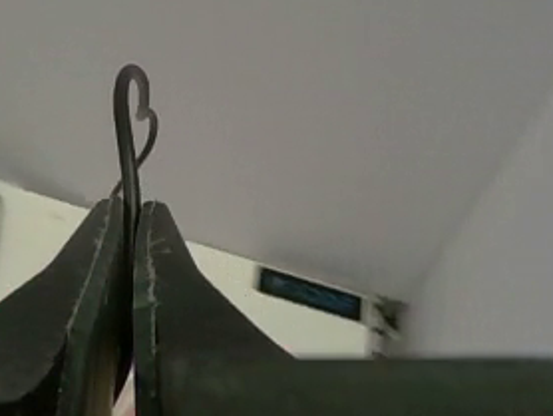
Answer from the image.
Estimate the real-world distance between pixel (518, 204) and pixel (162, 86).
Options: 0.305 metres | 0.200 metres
0.305 metres
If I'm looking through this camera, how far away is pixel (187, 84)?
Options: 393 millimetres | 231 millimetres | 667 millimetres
667 millimetres
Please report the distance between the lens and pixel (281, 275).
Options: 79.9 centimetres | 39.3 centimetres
79.9 centimetres
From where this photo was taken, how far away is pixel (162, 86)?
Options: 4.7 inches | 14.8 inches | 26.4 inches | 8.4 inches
26.4 inches
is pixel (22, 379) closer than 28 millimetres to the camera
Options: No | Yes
No
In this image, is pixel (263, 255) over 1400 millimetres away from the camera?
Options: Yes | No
No
